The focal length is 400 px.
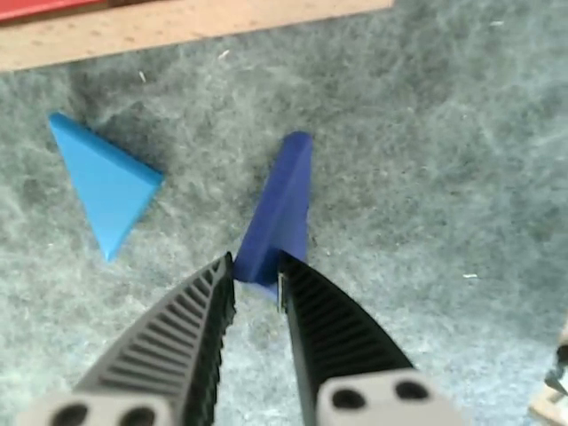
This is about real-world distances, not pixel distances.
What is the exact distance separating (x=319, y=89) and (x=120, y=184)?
66mm

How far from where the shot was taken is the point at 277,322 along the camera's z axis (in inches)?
6.13

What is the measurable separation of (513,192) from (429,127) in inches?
1.62

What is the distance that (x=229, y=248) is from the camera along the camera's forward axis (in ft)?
0.452

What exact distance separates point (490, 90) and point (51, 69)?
0.415 ft

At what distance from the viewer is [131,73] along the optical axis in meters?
0.113

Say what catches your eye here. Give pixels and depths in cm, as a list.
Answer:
- light blue triangle [105,188]: 12.1 cm

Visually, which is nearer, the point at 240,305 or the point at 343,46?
the point at 343,46

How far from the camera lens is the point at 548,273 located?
5.98 inches

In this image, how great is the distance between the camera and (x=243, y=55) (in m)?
0.112

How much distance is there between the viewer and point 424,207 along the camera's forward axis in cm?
13.4

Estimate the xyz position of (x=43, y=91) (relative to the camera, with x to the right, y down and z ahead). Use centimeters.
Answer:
(-6.8, -3.6, 11.4)

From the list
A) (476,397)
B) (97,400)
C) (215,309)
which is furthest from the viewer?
(476,397)

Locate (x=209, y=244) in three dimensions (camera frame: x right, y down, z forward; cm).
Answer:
(-2.5, 0.9, 13.7)

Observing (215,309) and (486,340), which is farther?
(486,340)

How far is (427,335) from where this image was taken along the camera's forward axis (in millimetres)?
158

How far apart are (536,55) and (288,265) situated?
9.5 centimetres

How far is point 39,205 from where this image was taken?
0.427 feet
